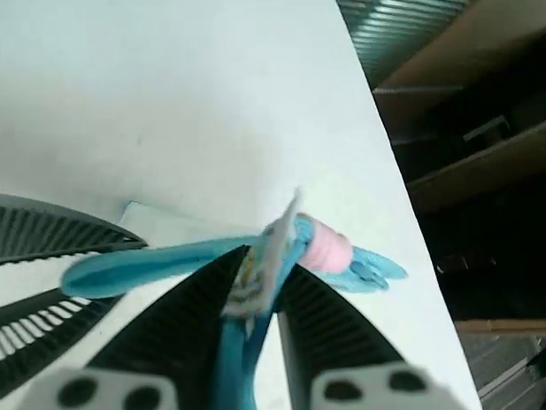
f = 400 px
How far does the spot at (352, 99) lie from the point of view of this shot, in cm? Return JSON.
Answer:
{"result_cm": 51.6}
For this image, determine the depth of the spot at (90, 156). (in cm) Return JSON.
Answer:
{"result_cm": 33.9}
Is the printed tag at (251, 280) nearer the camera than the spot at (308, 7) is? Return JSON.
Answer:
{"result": true}
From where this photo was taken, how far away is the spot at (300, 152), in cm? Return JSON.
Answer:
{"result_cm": 44.7}
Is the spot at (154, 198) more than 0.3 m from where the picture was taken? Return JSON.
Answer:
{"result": true}
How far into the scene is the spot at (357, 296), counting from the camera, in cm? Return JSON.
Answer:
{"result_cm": 42.6}
